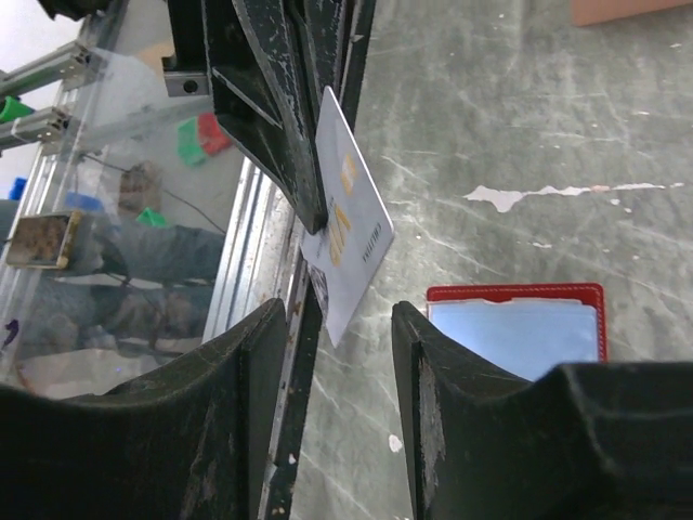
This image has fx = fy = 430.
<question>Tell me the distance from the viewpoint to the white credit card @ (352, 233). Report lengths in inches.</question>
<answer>5.0 in.</answer>
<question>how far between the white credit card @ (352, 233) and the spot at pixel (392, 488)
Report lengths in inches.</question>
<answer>8.3 in.</answer>
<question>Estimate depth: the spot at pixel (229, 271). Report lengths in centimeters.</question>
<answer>39.1 cm.</answer>
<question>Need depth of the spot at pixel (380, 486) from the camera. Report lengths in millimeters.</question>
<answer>273 mm.</answer>
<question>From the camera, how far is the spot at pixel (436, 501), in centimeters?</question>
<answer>7.9 cm.</answer>
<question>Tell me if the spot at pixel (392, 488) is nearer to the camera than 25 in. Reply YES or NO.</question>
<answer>YES.</answer>
